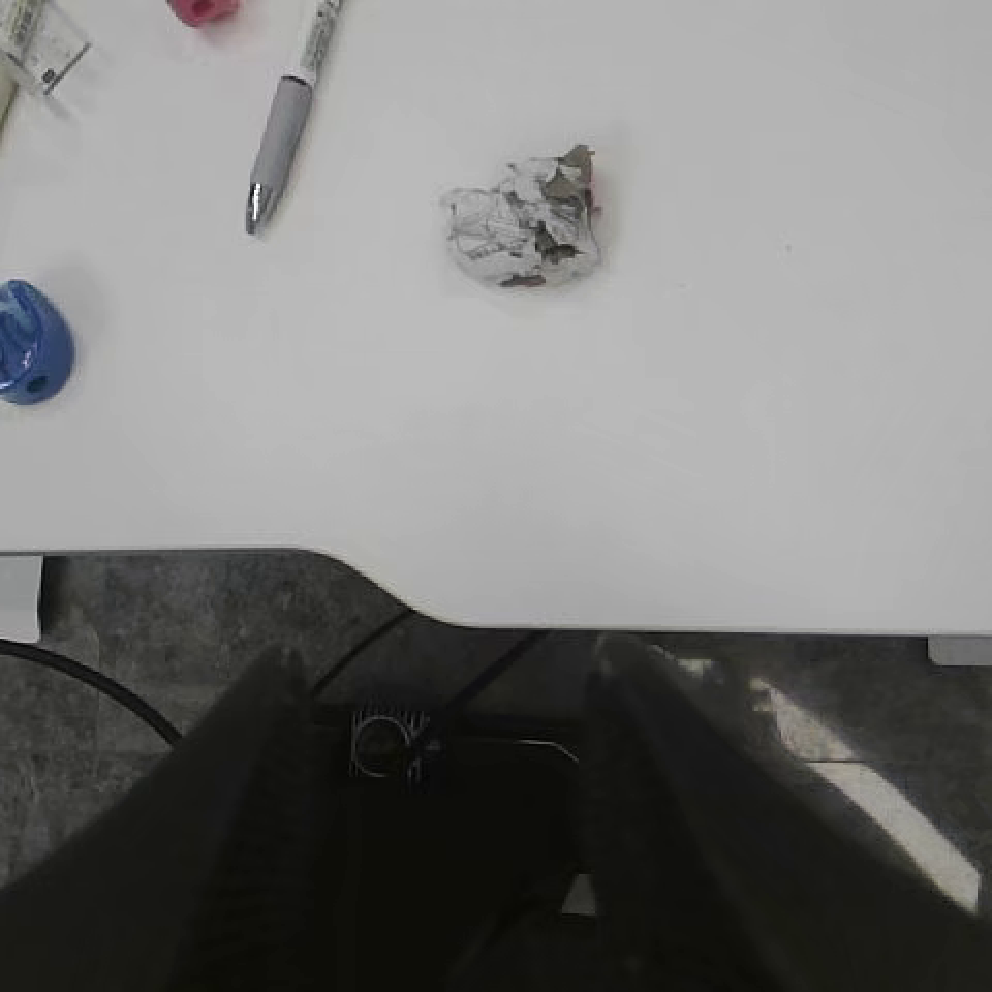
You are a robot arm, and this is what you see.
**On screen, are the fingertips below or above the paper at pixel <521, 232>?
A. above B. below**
B

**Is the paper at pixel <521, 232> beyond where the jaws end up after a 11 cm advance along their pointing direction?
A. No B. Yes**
B

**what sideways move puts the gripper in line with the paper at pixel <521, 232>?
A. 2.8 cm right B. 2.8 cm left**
A

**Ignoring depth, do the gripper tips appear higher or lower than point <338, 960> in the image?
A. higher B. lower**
A

